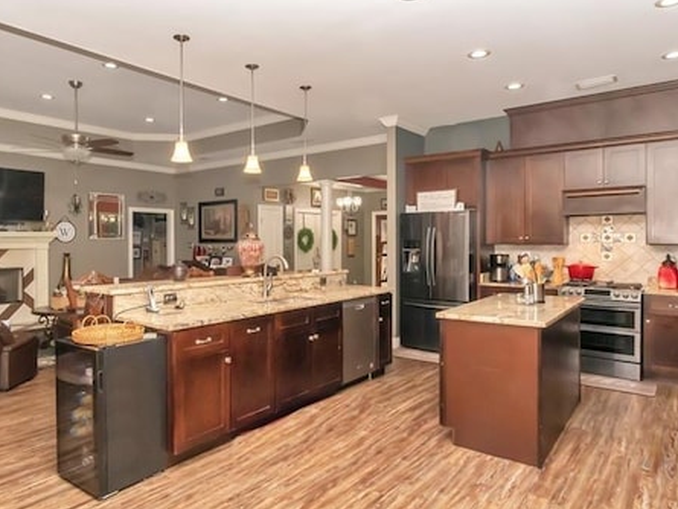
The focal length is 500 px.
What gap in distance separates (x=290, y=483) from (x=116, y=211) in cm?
743

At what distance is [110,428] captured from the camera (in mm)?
2613

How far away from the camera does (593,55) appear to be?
4305 millimetres

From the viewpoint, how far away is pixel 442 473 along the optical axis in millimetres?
3038

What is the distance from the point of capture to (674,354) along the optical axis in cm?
484

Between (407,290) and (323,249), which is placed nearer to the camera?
(407,290)

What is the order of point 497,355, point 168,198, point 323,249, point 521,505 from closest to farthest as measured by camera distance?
1. point 521,505
2. point 497,355
3. point 323,249
4. point 168,198

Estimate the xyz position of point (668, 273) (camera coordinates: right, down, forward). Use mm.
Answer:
(3184, 195, 5148)

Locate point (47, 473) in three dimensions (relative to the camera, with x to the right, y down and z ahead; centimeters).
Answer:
(-177, 132, 287)

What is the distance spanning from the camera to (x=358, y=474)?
2.98 m

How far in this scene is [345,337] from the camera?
454cm

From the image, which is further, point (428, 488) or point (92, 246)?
point (92, 246)

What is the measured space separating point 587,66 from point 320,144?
3.82 metres

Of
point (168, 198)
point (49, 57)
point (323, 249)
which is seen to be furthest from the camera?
point (168, 198)

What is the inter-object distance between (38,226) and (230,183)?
323 cm

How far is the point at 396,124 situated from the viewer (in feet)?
20.5

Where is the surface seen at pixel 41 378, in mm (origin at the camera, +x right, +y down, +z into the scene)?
(-3043, 1269, 4879)

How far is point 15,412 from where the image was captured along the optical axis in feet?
12.8

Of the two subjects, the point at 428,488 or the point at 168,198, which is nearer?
the point at 428,488

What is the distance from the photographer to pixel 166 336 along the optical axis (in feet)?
9.56

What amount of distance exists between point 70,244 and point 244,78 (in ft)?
17.9

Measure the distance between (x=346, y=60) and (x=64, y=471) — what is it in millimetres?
3593

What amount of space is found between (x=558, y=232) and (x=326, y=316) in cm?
297
